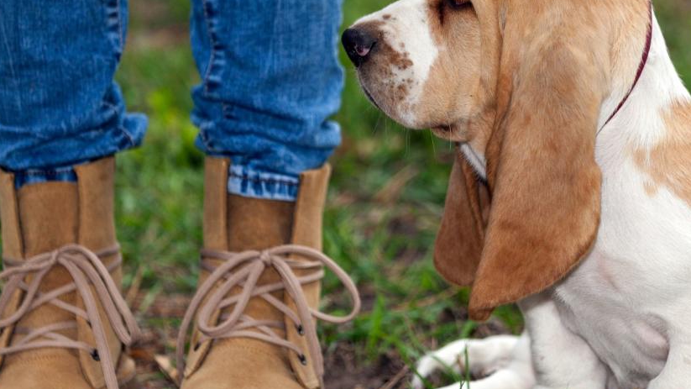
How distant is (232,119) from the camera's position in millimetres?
2591

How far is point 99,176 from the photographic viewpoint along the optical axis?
2.59m

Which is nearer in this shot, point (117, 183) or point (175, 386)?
point (175, 386)

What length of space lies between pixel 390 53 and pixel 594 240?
0.56 m

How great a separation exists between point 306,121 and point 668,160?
83cm

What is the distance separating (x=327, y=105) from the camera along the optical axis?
8.69 ft

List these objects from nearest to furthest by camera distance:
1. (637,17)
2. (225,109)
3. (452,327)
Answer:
(637,17)
(225,109)
(452,327)

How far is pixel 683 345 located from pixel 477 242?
54cm

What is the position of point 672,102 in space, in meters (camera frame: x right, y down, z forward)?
(0.64, -0.18, 2.21)

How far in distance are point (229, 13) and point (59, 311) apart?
765 millimetres

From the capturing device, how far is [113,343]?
263 cm

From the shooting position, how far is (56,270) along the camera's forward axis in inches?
102

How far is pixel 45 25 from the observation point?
7.86 feet

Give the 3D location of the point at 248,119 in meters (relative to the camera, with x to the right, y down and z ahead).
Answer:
(-0.22, -0.17, 2.58)

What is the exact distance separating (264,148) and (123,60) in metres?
2.52

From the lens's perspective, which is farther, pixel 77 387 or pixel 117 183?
pixel 117 183

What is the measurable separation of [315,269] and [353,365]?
384mm

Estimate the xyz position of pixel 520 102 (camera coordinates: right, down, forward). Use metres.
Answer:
(0.33, -0.17, 2.14)

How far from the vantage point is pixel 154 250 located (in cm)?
361

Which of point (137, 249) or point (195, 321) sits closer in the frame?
point (195, 321)

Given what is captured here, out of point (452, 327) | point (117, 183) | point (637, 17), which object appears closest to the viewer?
point (637, 17)

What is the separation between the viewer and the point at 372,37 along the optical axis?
233 cm

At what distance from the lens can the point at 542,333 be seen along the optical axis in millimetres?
2448
